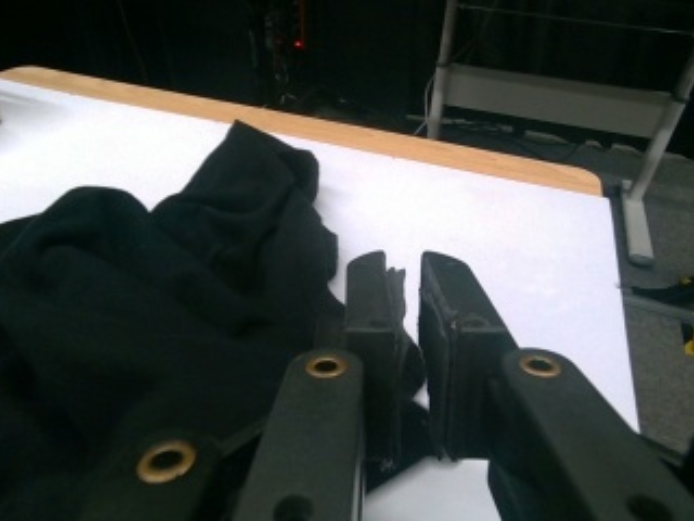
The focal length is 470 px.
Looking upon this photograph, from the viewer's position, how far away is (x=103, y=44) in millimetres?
1416

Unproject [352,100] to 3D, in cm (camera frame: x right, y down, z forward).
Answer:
(2.5, -69.3, 204.9)

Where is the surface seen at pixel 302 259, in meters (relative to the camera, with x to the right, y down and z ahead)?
(-0.026, -0.001, 0.286)

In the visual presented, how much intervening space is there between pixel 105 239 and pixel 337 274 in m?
0.14

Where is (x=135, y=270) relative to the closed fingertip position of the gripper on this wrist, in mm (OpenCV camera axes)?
(-128, -1, 149)

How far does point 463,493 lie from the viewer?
0.663ft

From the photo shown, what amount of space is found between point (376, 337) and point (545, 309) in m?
0.25

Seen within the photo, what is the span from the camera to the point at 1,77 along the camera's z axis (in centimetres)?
64.9

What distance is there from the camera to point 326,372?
70mm

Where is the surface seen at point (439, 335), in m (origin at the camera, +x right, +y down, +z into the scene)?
(0.017, 0.013, 0.084)

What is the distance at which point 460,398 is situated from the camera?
0.08m

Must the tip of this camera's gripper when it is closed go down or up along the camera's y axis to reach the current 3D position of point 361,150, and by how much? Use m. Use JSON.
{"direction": "up", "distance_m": 0.125}

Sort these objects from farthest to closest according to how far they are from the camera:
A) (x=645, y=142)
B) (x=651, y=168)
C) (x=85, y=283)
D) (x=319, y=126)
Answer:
(x=645, y=142) → (x=651, y=168) → (x=319, y=126) → (x=85, y=283)

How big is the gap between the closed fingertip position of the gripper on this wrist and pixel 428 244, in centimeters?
24.2

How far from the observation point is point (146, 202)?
1.259 feet

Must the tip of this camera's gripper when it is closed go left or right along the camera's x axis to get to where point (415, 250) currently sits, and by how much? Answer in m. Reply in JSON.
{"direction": "right", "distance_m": 0.037}

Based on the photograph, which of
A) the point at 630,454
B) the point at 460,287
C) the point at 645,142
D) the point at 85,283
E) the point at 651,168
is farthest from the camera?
the point at 645,142

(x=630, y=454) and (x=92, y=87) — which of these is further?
(x=92, y=87)

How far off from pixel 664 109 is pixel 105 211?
67.31 inches

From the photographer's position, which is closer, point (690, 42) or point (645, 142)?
point (690, 42)

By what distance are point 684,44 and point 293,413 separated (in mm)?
2169

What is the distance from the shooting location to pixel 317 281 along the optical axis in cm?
28.3

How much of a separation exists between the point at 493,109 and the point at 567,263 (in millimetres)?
1527

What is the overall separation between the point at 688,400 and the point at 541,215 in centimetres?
93.2

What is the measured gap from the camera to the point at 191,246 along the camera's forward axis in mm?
293

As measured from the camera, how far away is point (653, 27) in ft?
5.38

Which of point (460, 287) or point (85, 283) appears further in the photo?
point (85, 283)
